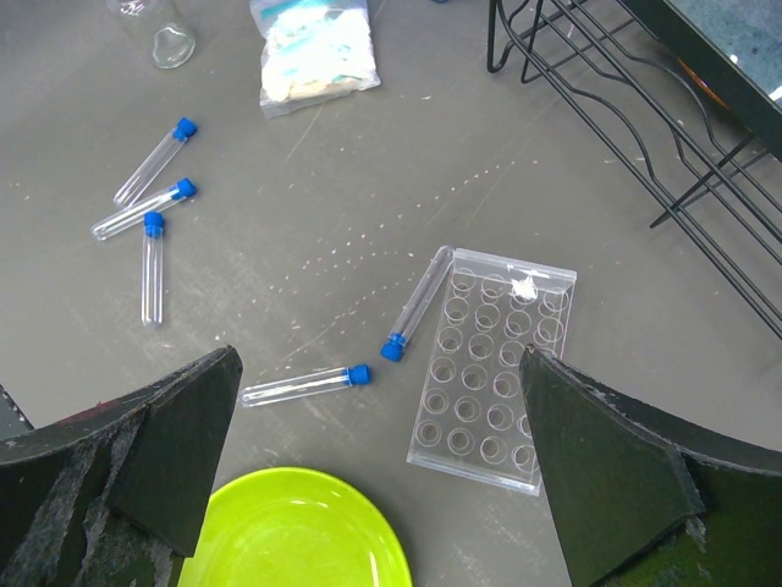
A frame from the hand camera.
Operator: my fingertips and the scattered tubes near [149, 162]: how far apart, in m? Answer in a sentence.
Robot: From the fingertips, the distance to the scattered tubes near [149, 162] comes to 0.33 m.
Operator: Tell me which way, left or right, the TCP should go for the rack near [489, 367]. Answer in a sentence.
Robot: To grasp the rack near [489, 367], the jaws have to slide right.
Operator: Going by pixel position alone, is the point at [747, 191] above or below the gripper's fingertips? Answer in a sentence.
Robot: The point at [747, 191] appears above the gripper's fingertips in the frame.
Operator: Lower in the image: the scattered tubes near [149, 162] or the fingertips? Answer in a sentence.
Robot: In the image, the fingertips appear lower than the scattered tubes near [149, 162].
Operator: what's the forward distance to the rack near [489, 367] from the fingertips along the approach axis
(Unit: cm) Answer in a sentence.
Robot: In the gripper's forward direction, the gap from the tips to the rack near [489, 367] measures 8 cm.
